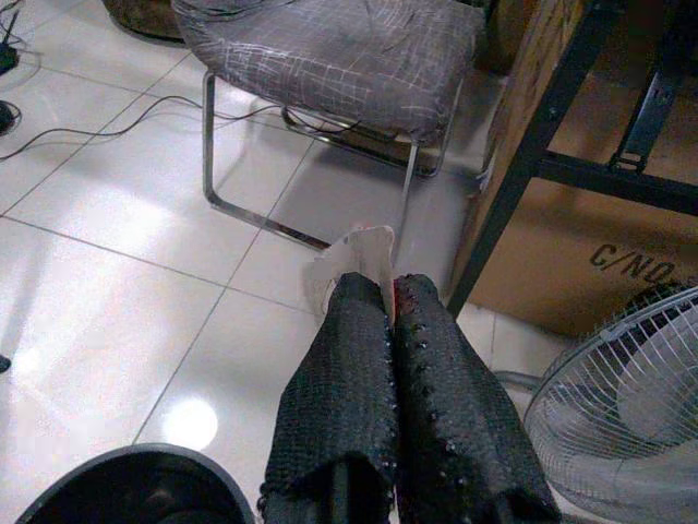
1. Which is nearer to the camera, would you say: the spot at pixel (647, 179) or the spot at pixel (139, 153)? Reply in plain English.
The spot at pixel (647, 179) is nearer the lens.
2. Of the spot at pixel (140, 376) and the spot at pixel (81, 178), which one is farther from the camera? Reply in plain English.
The spot at pixel (81, 178), I'd say.
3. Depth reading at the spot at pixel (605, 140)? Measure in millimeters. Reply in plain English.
Approximately 551 millimeters.
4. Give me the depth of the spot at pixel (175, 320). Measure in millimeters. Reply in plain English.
It's about 852 millimeters away.
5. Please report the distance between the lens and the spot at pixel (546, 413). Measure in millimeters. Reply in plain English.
It's roughly 488 millimeters from the lens.
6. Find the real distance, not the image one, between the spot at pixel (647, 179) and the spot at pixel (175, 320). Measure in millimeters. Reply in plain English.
That's roughly 785 millimeters.
